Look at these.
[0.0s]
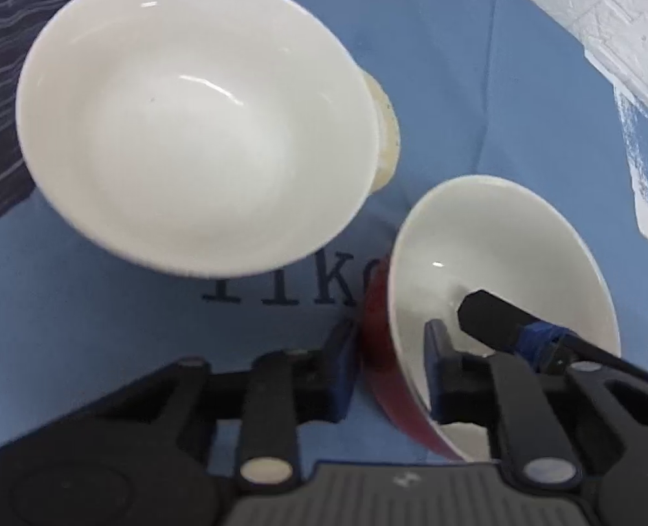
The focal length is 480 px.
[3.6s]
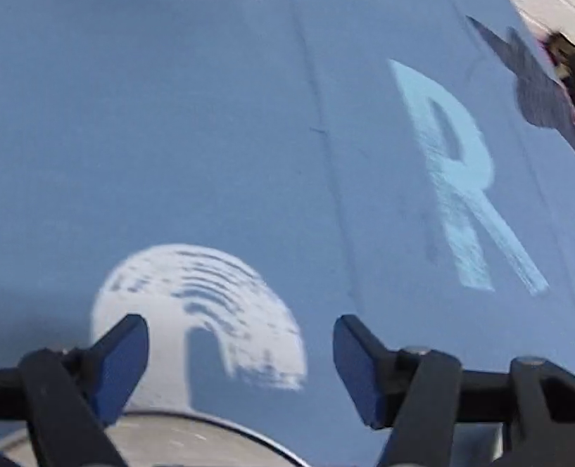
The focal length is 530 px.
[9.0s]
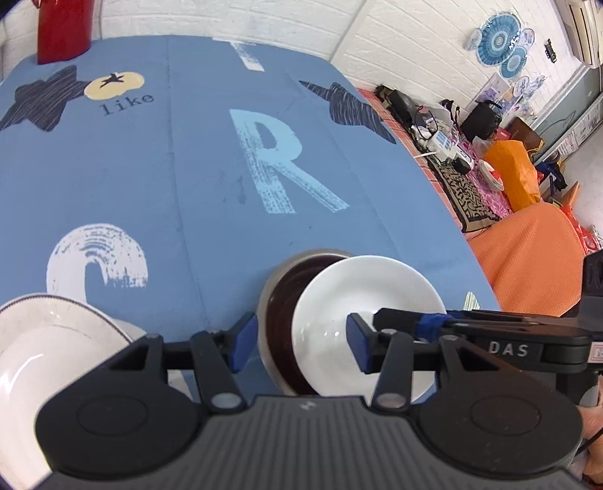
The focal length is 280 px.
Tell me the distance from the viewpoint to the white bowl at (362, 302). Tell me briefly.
197 mm or so.
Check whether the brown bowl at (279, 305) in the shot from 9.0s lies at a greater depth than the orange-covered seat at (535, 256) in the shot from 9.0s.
no
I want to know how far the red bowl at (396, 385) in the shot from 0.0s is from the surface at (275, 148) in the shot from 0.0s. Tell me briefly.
94 mm or so.
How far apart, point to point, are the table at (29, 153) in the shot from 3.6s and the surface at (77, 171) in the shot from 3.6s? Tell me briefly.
It comes to 25 mm.
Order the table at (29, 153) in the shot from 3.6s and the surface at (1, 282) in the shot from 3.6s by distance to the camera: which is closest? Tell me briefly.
The surface at (1, 282) in the shot from 3.6s is the nearer one.
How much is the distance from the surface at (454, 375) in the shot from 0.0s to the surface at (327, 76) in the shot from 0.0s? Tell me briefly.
Somewhere around 111 mm.
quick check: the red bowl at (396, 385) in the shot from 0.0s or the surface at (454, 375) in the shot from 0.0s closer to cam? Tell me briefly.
That would be the surface at (454, 375) in the shot from 0.0s.
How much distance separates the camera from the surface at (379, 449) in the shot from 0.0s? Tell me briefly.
172 mm from the camera.
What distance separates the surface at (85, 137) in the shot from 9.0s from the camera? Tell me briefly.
242 mm from the camera.
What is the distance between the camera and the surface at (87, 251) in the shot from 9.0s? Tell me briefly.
I'd estimate 192 mm.
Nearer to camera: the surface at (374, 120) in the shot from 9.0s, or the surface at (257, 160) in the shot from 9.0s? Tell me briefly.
The closer one is the surface at (257, 160) in the shot from 9.0s.
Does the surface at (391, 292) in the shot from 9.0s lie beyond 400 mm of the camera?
no
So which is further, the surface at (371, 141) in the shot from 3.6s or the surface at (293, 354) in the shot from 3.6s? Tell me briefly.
The farther one is the surface at (371, 141) in the shot from 3.6s.
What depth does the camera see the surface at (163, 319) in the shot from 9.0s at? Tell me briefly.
Around 199 mm.
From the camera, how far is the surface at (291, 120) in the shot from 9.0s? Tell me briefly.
It's roughly 420 mm from the lens.
